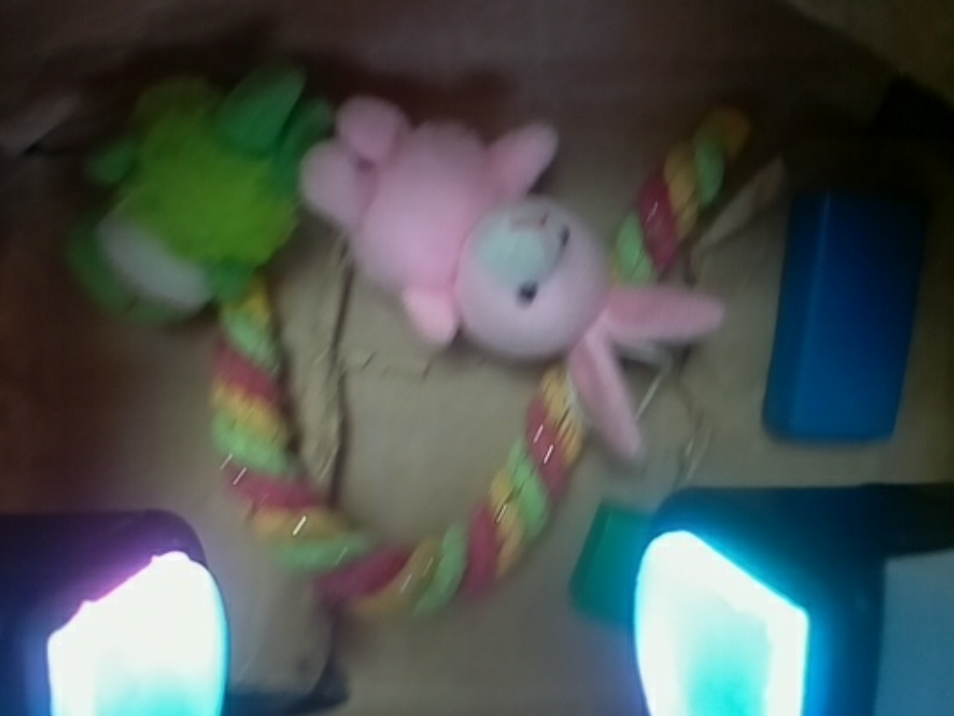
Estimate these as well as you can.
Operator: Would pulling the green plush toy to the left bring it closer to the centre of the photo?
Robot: No
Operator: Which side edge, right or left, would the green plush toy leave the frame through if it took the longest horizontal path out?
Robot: Right
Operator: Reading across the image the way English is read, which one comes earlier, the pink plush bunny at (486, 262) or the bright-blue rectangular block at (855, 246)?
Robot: The pink plush bunny
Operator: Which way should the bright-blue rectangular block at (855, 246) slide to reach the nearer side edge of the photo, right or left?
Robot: Right
